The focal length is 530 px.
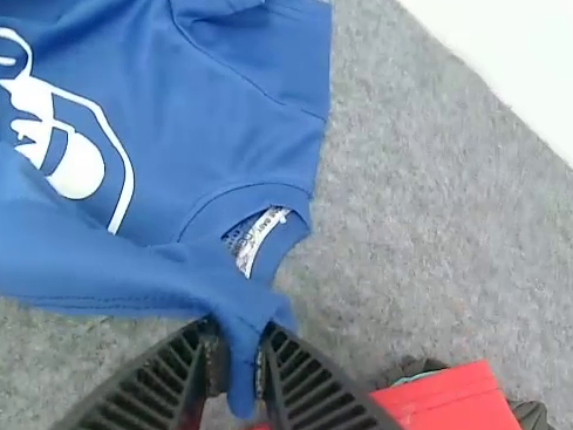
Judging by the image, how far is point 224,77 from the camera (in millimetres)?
314

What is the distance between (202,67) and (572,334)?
0.335 m

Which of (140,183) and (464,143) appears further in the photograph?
(464,143)

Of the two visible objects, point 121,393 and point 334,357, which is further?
point 334,357

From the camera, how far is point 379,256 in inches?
13.97

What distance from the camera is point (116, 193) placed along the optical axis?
0.263 meters

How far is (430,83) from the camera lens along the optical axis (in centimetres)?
42.5

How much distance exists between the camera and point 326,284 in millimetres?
330

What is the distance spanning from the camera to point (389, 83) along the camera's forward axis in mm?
406

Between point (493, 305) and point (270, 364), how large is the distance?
31.3 cm

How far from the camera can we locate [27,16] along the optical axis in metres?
0.269

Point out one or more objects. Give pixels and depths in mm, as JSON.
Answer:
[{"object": "blue shirt", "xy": [101, 111], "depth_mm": 274}]

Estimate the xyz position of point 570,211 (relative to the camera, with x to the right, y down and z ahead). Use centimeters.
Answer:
(23.3, -0.3, 45.5)

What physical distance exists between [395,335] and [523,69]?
242 mm

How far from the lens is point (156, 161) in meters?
0.279

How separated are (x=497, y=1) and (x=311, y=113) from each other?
18.0 centimetres

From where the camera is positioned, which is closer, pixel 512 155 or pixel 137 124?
pixel 137 124

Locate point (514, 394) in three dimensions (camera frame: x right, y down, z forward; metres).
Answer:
(0.157, 0.123, 0.372)
